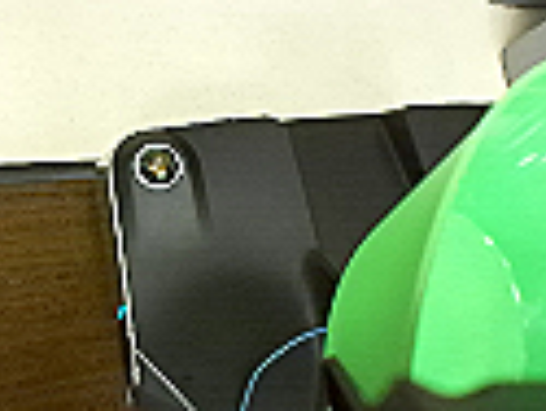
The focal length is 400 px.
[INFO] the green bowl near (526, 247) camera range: 18.4 cm
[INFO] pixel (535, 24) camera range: 110.3 cm
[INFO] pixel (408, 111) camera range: 59.4 cm
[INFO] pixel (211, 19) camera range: 84.8 cm
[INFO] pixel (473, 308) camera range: 18.1 cm
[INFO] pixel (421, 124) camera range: 59.1 cm
